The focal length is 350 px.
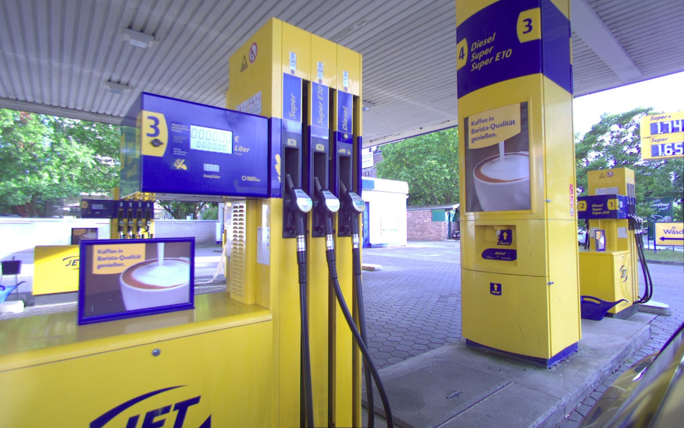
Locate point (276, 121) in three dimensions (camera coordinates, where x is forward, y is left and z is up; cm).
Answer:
(144, 25, 35)

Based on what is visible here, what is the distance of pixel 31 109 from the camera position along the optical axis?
32.9ft

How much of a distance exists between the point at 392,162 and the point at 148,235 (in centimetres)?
3445

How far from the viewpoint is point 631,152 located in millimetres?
26288

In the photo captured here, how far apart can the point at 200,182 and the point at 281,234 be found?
20.0 meters

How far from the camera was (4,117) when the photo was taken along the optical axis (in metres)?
28.1

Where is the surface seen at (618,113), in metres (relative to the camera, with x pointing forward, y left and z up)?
(22.79, -18.15, 5.96)

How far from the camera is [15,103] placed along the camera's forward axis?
9.81 meters

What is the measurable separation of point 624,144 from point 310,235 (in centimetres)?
2307

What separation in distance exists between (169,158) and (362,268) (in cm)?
1045

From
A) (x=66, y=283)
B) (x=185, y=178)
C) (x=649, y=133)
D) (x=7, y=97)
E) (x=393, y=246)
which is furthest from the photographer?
(x=393, y=246)

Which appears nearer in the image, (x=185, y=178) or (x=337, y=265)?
(x=185, y=178)

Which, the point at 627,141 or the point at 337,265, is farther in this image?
the point at 627,141

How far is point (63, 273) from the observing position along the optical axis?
6.54 meters

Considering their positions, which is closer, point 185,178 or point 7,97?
point 185,178

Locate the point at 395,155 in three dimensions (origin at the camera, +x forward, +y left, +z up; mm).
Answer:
(38859, -6385, 5776)

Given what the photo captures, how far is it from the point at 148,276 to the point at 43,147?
28960 mm

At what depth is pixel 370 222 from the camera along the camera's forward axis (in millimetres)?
23571

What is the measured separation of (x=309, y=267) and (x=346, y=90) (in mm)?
10447

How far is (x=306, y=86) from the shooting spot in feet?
4.76

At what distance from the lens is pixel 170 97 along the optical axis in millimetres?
1369

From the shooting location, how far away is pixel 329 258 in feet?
34.3

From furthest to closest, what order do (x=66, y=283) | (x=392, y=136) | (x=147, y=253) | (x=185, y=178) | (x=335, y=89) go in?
(x=392, y=136) > (x=147, y=253) > (x=66, y=283) > (x=335, y=89) > (x=185, y=178)
